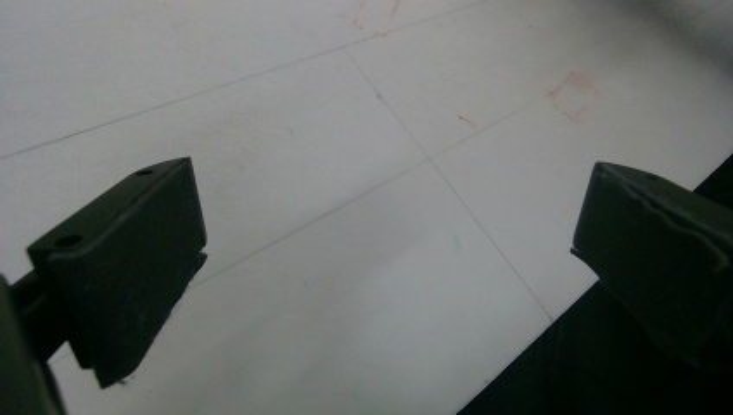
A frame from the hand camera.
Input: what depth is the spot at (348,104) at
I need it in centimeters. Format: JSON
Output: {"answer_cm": 22}
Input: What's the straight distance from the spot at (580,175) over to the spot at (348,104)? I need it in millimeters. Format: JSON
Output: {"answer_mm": 153}
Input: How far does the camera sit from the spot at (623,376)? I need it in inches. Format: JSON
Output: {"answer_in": 7}
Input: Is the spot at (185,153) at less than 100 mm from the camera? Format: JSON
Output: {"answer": false}
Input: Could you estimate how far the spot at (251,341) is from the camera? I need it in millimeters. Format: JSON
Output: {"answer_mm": 157}
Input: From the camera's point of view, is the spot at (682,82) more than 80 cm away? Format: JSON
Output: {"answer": false}
